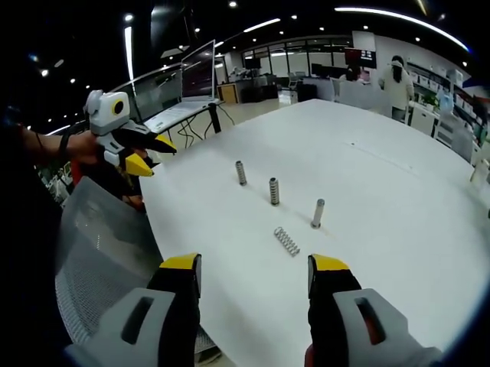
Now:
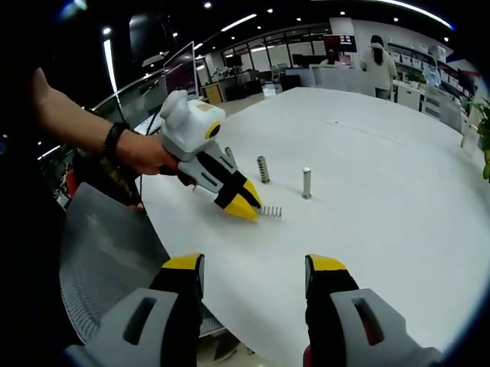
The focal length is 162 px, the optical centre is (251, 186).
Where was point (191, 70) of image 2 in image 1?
[209, 68]
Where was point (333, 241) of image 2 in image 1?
hidden
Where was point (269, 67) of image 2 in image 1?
[287, 74]
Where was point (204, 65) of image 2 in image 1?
[222, 64]
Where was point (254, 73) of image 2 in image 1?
[271, 78]
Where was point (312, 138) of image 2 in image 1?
[327, 160]
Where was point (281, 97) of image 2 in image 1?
[297, 108]
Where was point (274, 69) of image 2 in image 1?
[292, 76]
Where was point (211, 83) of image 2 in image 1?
[228, 83]
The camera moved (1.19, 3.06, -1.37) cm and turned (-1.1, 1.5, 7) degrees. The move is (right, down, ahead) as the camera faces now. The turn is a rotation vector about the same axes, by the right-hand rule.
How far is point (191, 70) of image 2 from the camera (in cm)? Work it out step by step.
Match in image 1: (209, 68)
Lens distortion: too large to triangulate
Estimated depth ≈ 45.8 cm
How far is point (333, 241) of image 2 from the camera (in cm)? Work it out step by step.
Match in image 1: hidden, so can't triangulate
Estimated depth ≈ 19.8 cm
